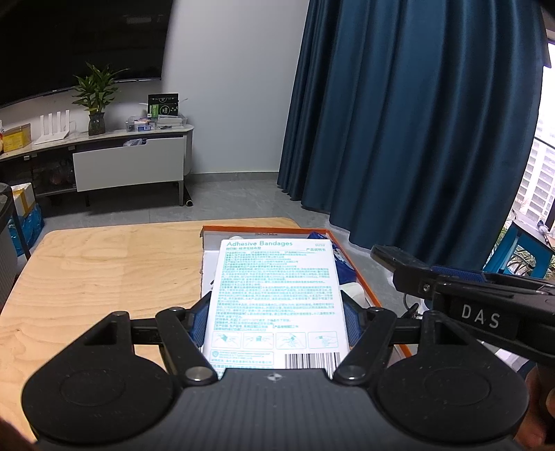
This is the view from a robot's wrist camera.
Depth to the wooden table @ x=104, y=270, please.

34.6 centimetres

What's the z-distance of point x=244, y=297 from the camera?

12.9 centimetres

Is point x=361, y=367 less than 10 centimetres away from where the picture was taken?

Yes

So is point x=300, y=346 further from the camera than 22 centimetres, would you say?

No

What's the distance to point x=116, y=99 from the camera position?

119.3 centimetres

